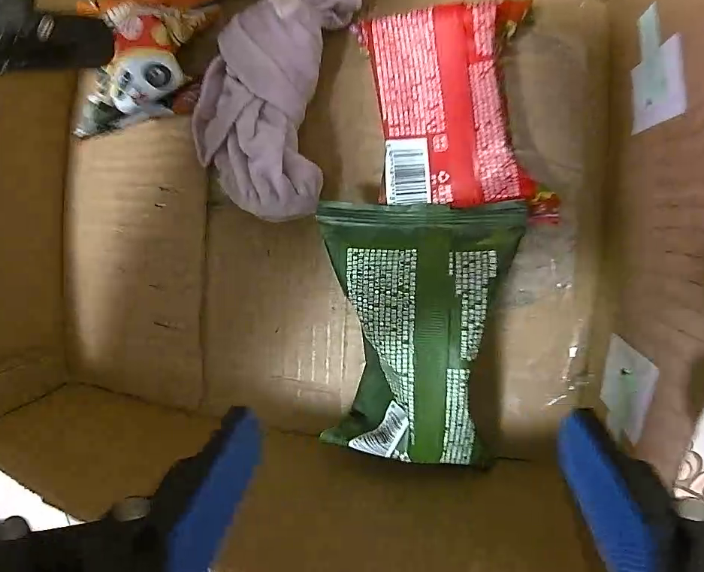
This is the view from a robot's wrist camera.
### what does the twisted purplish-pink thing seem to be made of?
soft fabric

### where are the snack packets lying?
they're lying inside an open cardboard box.

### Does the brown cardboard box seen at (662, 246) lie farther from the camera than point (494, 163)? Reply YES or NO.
NO.

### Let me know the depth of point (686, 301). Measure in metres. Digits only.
0.110

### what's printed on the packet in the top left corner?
it has a cartoon panda-like face on it.

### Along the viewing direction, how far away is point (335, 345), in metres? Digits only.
0.228

